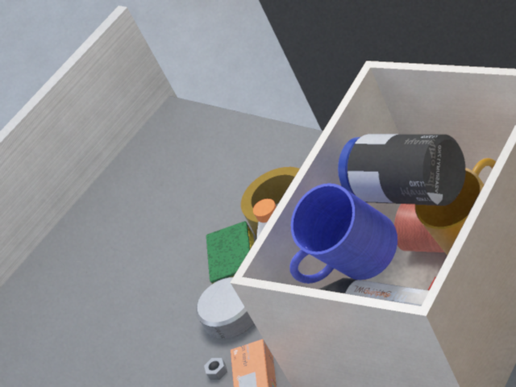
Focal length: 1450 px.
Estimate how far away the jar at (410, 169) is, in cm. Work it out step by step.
True size ≈ 15.4 cm
Edge pixels: (338, 169), (465, 169)
Apparent size = 465 − 338 = 127 px
Depth = focal length × true size ÷ apparent size = 1450 × 15.4 ÷ 127 = 175.8 cm
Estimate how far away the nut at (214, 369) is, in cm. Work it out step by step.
True size ≈ 2.7 cm
Edge pixels: (208, 376), (223, 361)
Apparent size = √((223 − 208)² + (376 − 361)²) = 21 px
Depth = focal length × true size ÷ apparent size = 1450 × 2.7 ÷ 21 = 186.4 cm
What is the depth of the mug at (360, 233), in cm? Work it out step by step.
True size ≈ 12.7 cm
Edge pixels: (292, 233), (397, 233)
Apparent size = 397 − 292 = 105 px
Depth = focal length × true size ÷ apparent size = 1450 × 12.7 ÷ 105 = 175.4 cm
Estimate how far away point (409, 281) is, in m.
1.882
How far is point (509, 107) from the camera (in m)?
1.799
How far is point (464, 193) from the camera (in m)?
1.804
